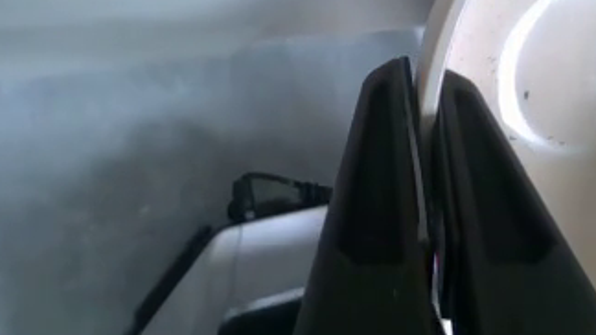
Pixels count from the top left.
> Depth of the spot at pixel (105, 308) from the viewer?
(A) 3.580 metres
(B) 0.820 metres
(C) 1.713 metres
(B)
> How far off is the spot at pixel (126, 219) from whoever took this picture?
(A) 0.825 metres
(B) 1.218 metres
(A)
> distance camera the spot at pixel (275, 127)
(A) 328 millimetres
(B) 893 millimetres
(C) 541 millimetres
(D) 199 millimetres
(B)
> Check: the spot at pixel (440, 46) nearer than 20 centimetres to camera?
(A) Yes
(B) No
(A)
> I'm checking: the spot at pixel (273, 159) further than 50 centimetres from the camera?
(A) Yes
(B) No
(A)
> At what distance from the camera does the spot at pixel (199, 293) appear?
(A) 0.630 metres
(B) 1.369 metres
(A)
